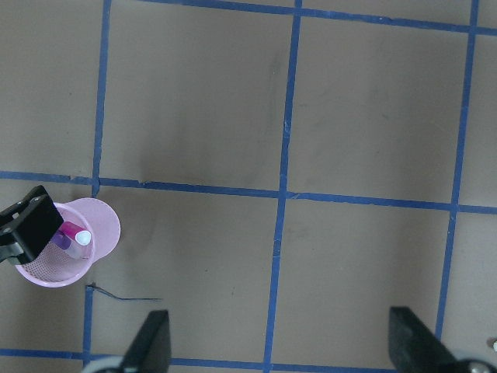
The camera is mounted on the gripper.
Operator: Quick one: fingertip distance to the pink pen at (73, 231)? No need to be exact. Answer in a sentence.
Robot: Distance is 30cm.
